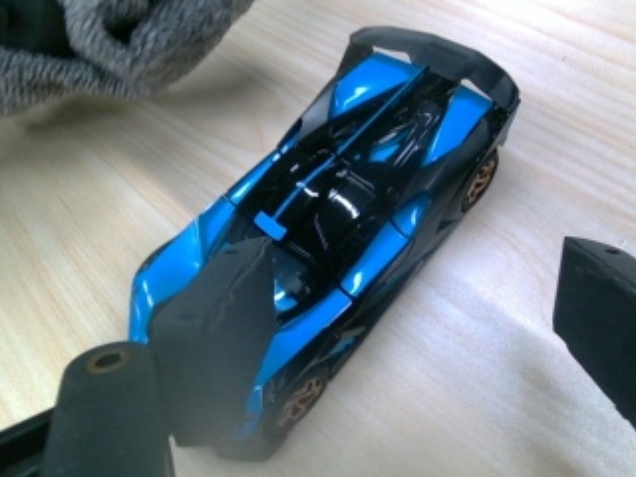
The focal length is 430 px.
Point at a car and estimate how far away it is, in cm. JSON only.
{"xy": [334, 219], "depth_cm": 12.4}
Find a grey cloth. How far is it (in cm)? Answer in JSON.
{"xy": [10, 78], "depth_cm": 16.2}
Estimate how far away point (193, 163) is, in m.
0.187
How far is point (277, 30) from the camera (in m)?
0.220
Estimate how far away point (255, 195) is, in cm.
13.2
